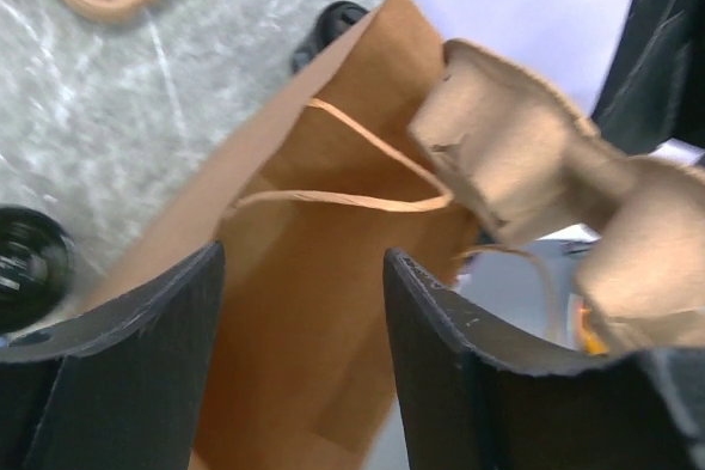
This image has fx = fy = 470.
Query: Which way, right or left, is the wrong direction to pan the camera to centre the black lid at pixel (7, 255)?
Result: right
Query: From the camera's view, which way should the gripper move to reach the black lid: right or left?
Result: left
